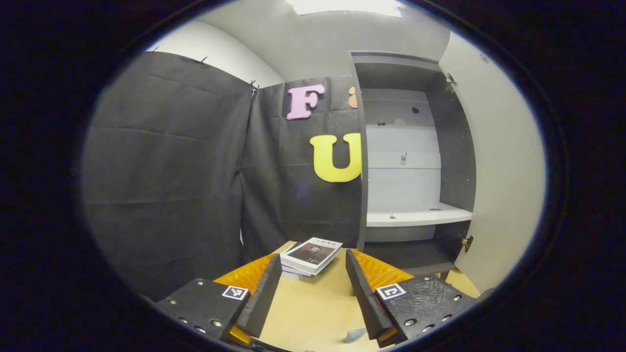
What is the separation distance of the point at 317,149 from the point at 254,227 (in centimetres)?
27.1

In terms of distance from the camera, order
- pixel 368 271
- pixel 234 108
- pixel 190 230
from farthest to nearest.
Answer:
1. pixel 234 108
2. pixel 190 230
3. pixel 368 271

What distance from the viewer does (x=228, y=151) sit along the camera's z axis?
0.341m

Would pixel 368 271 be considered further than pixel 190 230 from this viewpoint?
No

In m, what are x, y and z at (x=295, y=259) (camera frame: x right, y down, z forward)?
(-0.024, 0.134, 0.197)

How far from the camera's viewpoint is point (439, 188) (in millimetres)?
194

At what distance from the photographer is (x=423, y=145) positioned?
0.671ft

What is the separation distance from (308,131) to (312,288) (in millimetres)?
358

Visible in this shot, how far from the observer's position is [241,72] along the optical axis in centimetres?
48.8

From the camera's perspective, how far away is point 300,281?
0.189 meters

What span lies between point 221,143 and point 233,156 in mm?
50

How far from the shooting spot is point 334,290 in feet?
0.548

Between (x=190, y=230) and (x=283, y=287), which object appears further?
(x=190, y=230)

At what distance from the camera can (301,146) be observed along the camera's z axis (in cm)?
35.7

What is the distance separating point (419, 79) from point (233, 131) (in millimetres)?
428

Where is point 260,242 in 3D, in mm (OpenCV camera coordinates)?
(-137, 194, 369)

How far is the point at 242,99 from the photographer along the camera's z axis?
1.224 ft

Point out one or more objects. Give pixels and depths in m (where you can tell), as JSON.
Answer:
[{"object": "wooden table", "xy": [313, 308]}, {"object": "grey cabinet", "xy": [415, 146], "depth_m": 0.209}]
